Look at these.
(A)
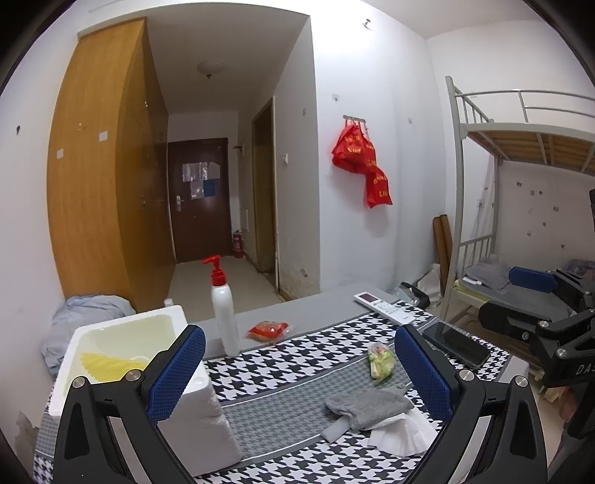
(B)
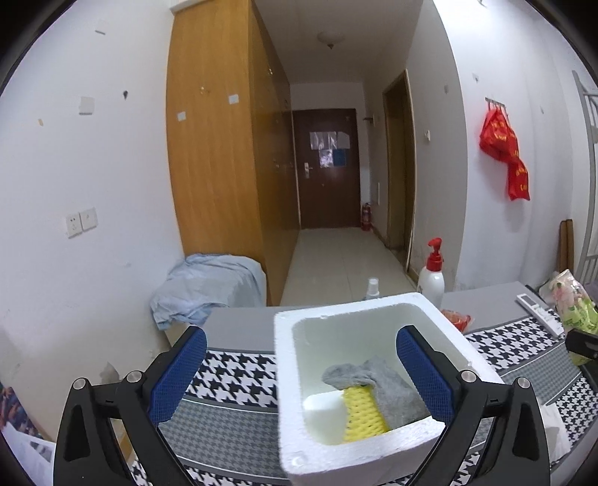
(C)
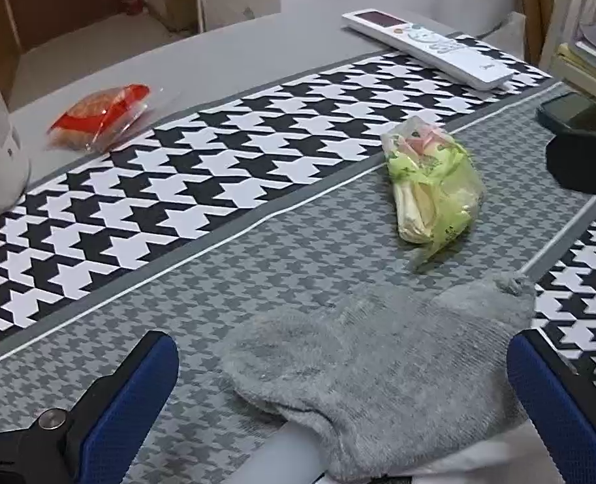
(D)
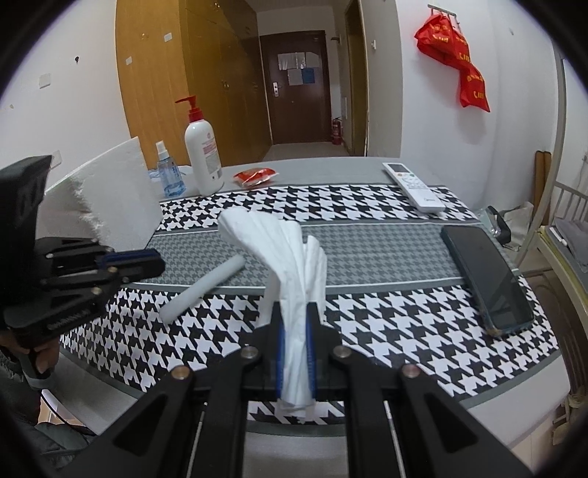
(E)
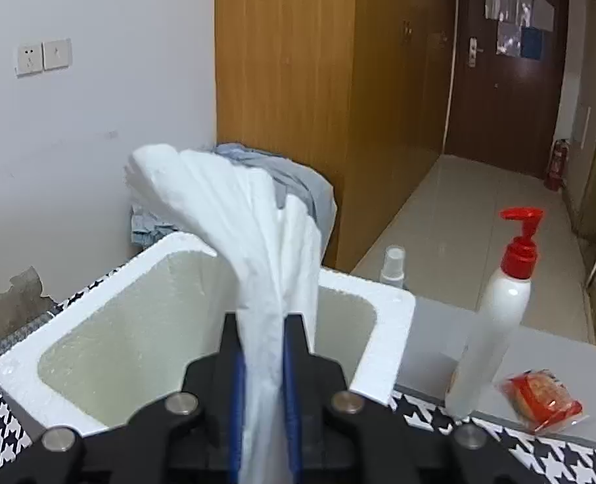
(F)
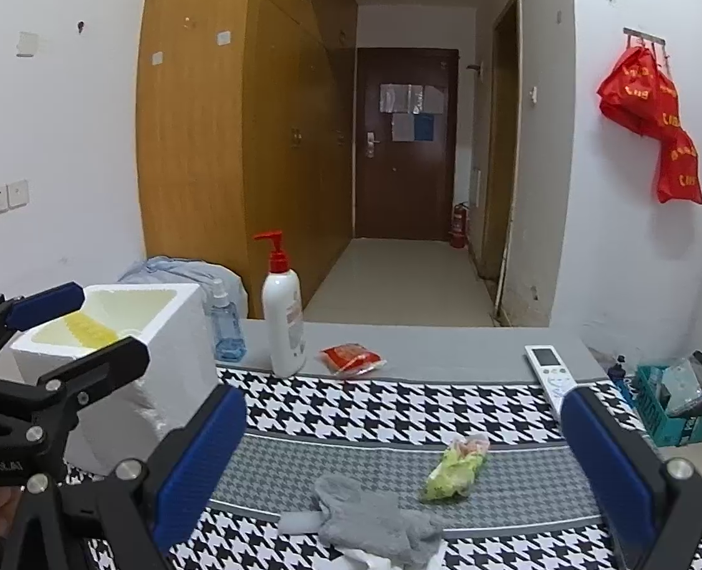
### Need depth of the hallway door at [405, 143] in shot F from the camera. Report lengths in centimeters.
368 centimetres

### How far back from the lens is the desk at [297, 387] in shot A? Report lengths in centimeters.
34 centimetres

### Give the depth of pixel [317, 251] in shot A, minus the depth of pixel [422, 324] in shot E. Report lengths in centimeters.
111 centimetres

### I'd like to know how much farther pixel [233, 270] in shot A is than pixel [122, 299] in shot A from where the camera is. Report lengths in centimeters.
209 centimetres

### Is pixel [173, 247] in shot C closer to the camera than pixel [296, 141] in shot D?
yes

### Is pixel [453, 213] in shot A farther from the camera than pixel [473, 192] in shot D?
yes

